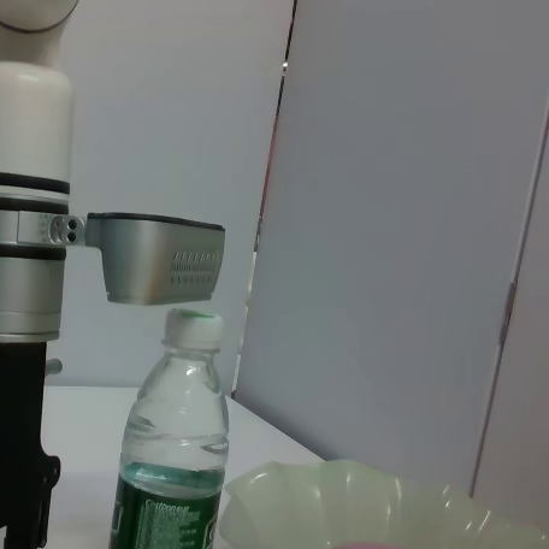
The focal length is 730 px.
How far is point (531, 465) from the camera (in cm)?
53.5
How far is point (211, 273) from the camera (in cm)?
38.0
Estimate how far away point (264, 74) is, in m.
0.885
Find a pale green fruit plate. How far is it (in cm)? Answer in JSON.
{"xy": [288, 514], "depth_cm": 51.6}
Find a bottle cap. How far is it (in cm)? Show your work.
Location: (192, 330)
Edge pixels: (166, 327), (221, 333)
Apparent span = √((221 - 166)² + (333 - 327)²) = 55 px
True span ≈ 3.0 cm
Distance = focal length × true span / apparent span = 730 × 3.0 / 55 = 39.8 cm
